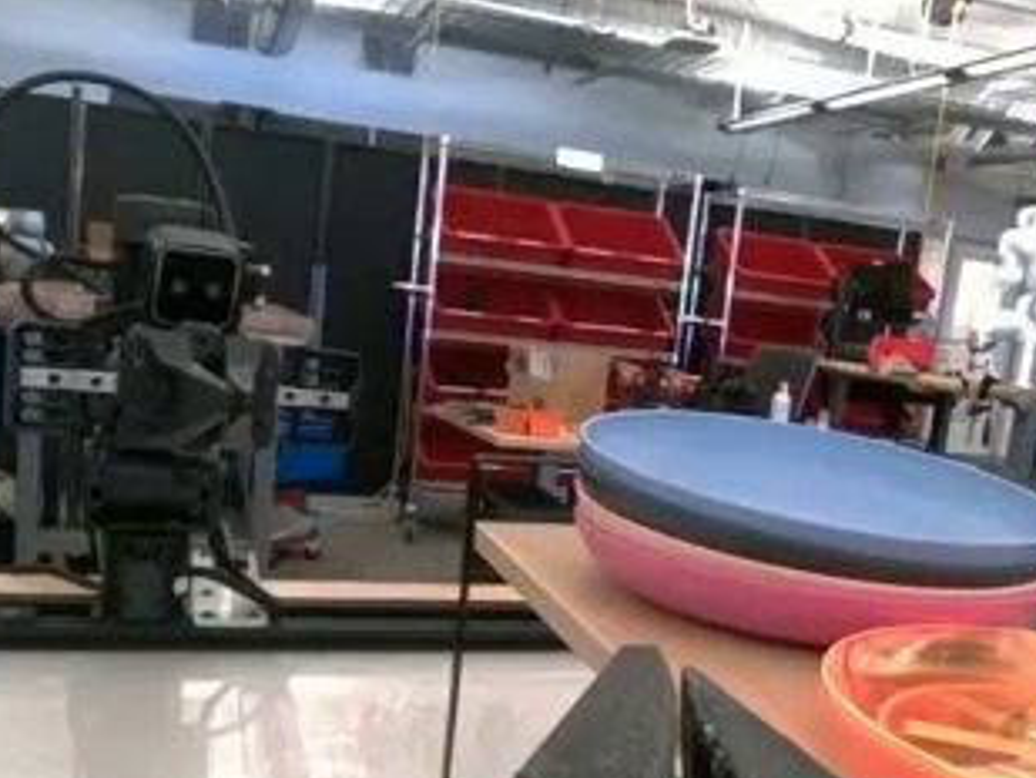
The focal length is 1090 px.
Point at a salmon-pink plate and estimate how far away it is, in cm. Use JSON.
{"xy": [782, 605], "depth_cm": 36.5}
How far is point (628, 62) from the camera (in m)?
5.000
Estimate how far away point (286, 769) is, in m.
0.571
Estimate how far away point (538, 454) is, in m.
2.937
